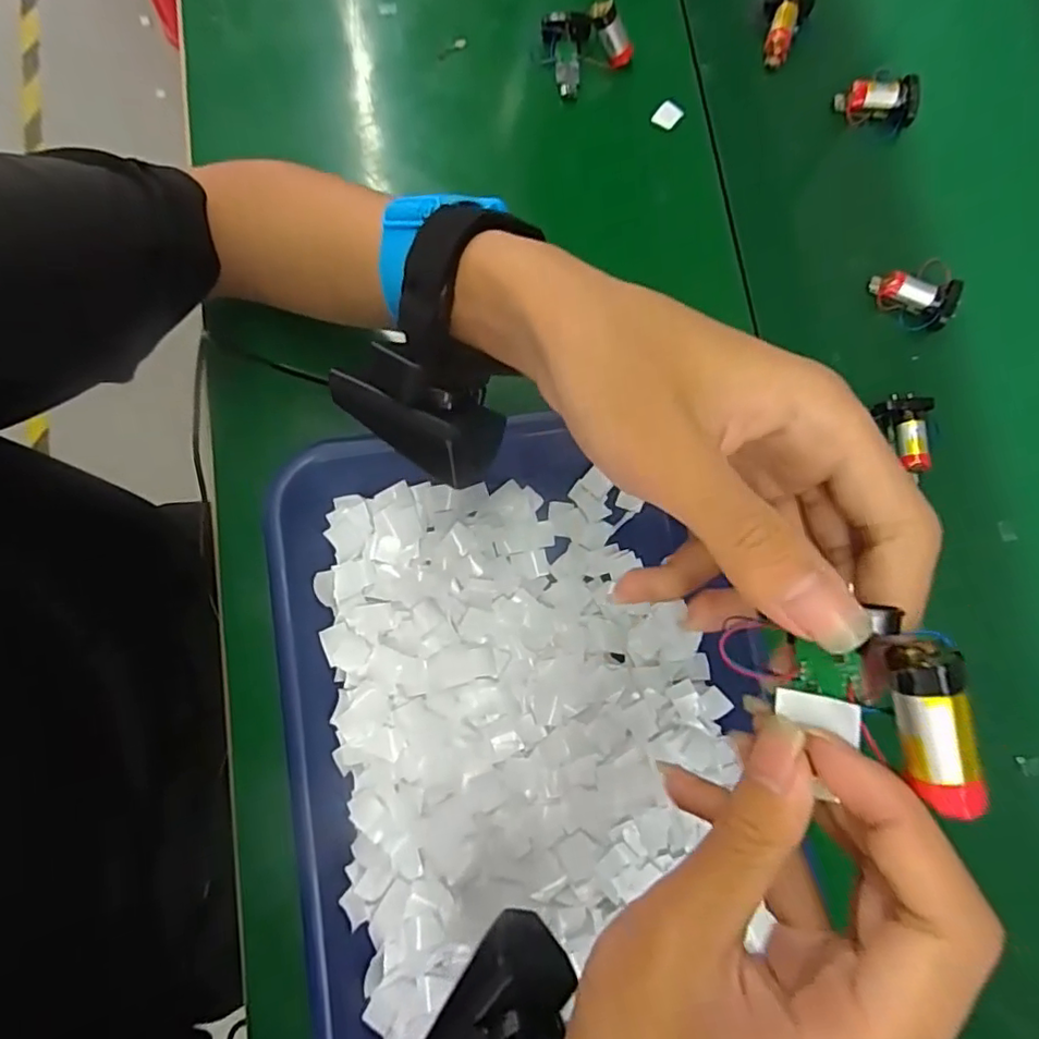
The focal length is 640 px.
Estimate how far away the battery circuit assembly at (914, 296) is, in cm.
40.6
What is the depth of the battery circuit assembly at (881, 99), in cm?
43.5
